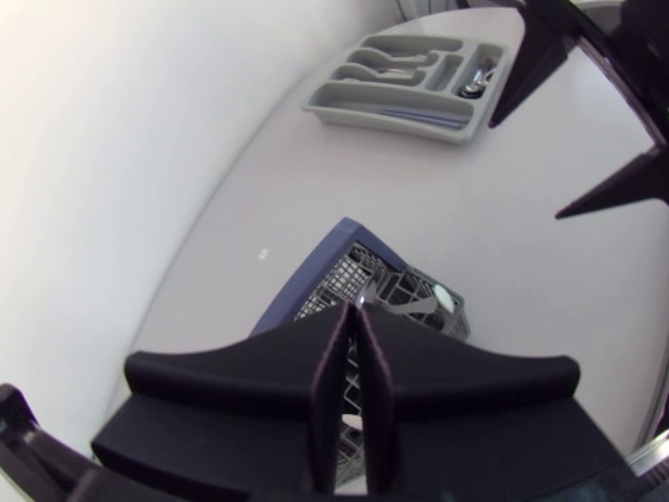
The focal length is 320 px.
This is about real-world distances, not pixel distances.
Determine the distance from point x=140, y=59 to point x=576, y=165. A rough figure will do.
Around 811 millimeters.
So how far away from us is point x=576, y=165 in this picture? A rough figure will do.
Around 340 millimeters.
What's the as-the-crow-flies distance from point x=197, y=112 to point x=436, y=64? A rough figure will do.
Around 526 millimeters.
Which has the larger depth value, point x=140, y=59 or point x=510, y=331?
Point x=140, y=59.
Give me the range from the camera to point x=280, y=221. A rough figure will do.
Around 560 millimeters.
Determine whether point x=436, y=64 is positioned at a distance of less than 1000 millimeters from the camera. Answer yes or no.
Yes.
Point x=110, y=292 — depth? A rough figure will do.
Around 579 millimeters.
